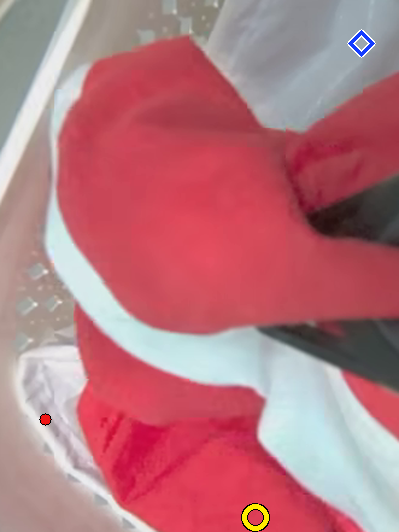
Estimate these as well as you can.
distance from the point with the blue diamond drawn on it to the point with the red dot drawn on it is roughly 19.0 centimetres
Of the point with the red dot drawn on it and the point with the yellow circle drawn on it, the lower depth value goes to the point with the yellow circle drawn on it.
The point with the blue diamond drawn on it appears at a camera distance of 21.9 centimetres.
